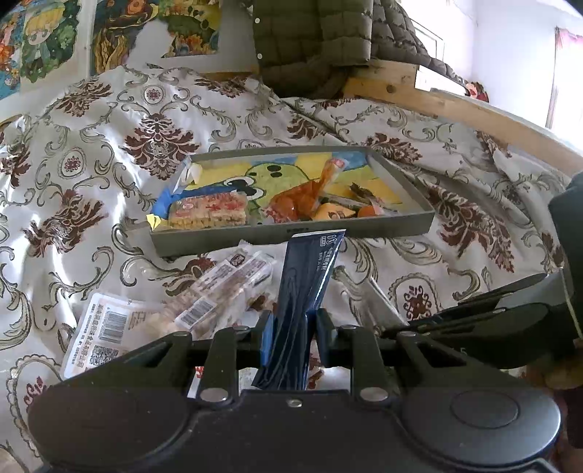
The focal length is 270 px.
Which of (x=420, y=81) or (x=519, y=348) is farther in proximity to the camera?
(x=420, y=81)

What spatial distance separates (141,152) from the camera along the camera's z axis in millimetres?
443

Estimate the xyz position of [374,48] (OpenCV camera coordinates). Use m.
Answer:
(0.241, -0.611, 0.630)

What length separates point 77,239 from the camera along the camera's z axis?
0.256m

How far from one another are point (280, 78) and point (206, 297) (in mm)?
808

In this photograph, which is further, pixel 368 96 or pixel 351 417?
pixel 368 96

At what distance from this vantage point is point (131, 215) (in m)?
0.353

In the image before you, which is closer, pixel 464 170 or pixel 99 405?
pixel 99 405

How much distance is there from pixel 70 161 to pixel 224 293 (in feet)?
1.471

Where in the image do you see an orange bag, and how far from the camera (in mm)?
[299,204], 331 mm

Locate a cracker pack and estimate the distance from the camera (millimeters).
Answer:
(207,213), 309 millimeters

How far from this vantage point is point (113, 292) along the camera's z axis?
0.732ft

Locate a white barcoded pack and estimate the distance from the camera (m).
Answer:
(109,327), 0.172 m

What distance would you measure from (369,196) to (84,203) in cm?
42.3

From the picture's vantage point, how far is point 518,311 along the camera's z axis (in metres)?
0.119

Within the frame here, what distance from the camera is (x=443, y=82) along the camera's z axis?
608 mm

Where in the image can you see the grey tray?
(290, 230)

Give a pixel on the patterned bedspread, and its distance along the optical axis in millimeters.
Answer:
(109, 145), 392 millimeters

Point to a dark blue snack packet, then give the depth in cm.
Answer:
(310,275), 16.6 cm

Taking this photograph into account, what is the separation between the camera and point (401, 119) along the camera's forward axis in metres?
0.538

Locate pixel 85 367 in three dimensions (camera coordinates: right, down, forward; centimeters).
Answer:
(-14.1, 7.9, 13.1)

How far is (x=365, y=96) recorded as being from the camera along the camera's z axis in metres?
0.652

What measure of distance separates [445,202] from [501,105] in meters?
2.668
